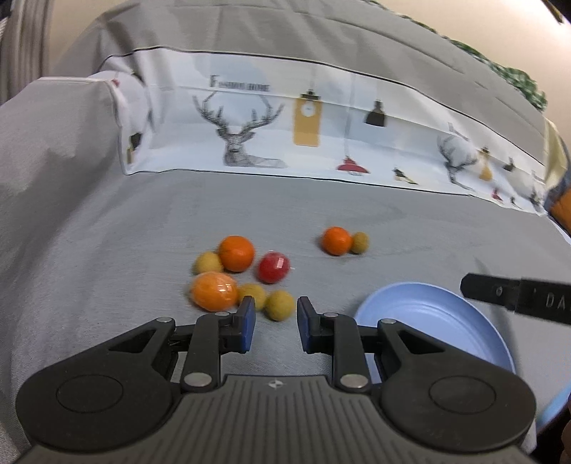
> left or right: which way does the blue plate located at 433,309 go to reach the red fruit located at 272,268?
left
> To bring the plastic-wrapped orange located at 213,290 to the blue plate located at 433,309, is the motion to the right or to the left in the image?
right
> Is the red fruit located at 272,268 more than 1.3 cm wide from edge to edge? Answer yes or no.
yes
